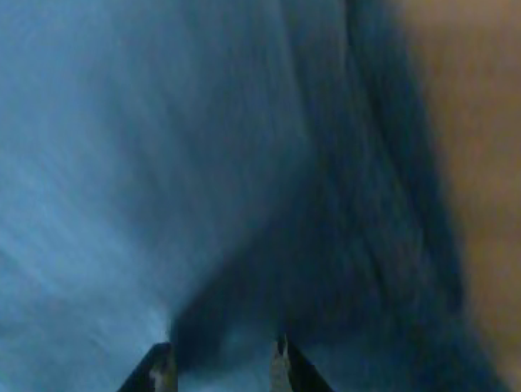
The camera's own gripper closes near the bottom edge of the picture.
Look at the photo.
Looking through the wrist camera, the vertical separation between the gripper's forward line and the navy garment at [101, 158] is 0.035 metres up.
Relative to the gripper, the navy garment at [101, 158] is on the left.
To be level with the navy garment at [101, 158], the gripper must still advance 0.036 metres.
